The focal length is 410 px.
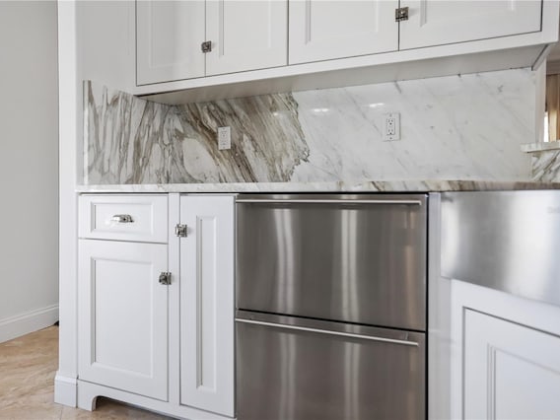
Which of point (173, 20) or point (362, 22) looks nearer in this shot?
point (362, 22)

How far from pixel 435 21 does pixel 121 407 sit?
1.95 meters

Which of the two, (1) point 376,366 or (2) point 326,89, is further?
(2) point 326,89

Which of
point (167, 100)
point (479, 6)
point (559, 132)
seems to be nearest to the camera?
point (479, 6)

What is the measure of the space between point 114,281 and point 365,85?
4.47 feet

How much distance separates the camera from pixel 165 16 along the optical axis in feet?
6.35

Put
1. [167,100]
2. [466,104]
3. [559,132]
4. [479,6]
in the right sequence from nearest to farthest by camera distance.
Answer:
[479,6] → [466,104] → [167,100] → [559,132]

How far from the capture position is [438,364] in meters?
1.08

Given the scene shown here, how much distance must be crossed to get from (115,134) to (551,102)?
494 cm

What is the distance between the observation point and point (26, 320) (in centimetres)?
262

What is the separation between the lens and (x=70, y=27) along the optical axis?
1727mm

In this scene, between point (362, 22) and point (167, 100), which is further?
point (167, 100)

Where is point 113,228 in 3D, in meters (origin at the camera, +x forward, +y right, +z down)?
(1.61, -0.66, 0.07)

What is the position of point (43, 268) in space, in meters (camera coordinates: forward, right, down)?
(2.80, -1.63, 0.41)

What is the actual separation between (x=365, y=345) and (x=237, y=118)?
137 centimetres

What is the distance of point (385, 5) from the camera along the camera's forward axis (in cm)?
152

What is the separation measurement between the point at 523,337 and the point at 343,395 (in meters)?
0.61

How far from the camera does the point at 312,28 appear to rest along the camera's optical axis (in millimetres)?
1646

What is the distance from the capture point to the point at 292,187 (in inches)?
49.9

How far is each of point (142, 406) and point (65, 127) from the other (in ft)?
3.92

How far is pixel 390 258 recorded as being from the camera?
1.15 metres

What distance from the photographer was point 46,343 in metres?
2.44

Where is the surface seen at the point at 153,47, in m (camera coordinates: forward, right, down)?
(1.96, -0.61, -0.78)
